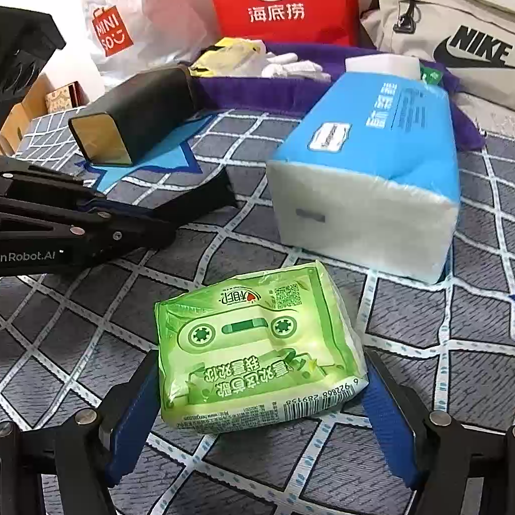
Q: Quick one: is the green tissue pack seen at (257, 349) under 0.053m wide?
A: no
Q: Taking depth into account, what's the distance between the green tissue pack seen at (257, 349) and the checked bed cover seen at (482, 384)? In metres, please.
A: around 0.090m
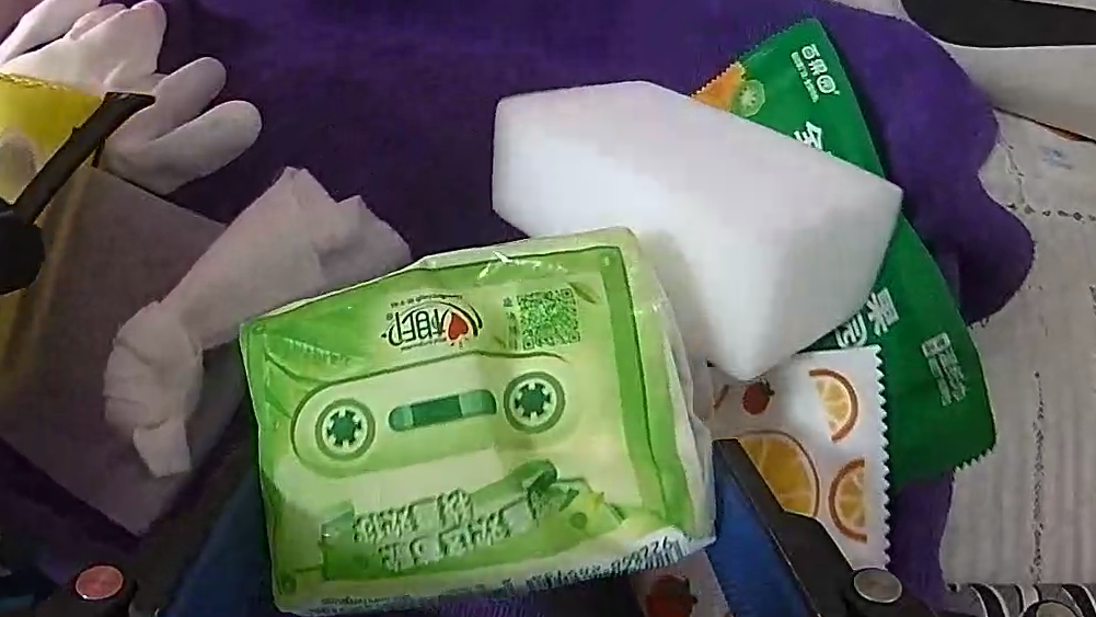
Q: Taking depth into account, what's the distance between the white sponge block seen at (695, 217) and the green snack sachet seen at (925, 316)? In metres, please.
A: around 0.055m
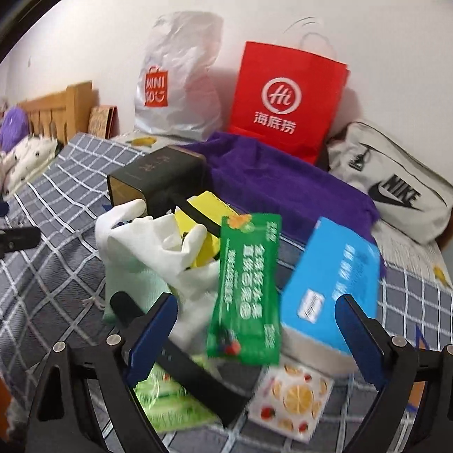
Q: Taking depth into account, what's the distance between the strap seen at (196, 369) and the green pack seen at (247, 289)? In metres, please.
A: around 0.070m
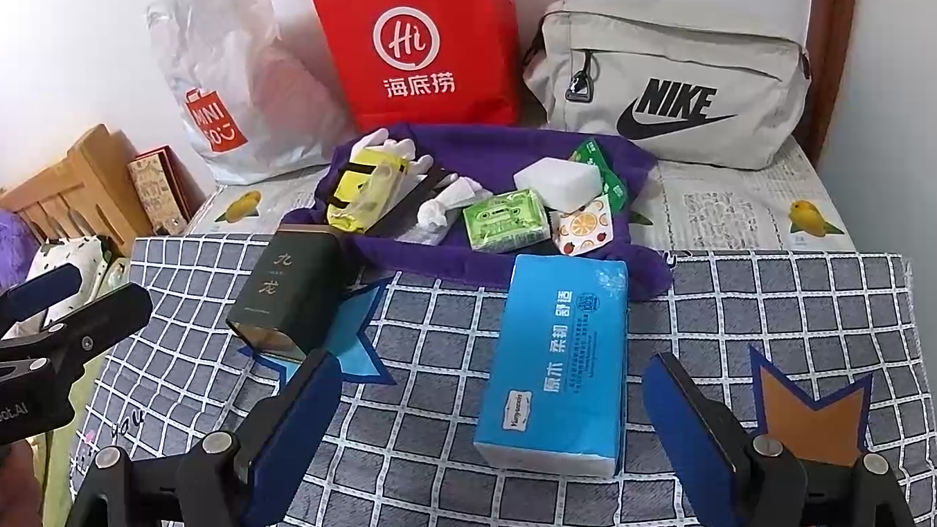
Q: Taking depth into account, what's the distance between the blue tissue pack seen at (557, 365) and the dark green tin seen at (283, 296)? In metres, please.
A: around 0.233m
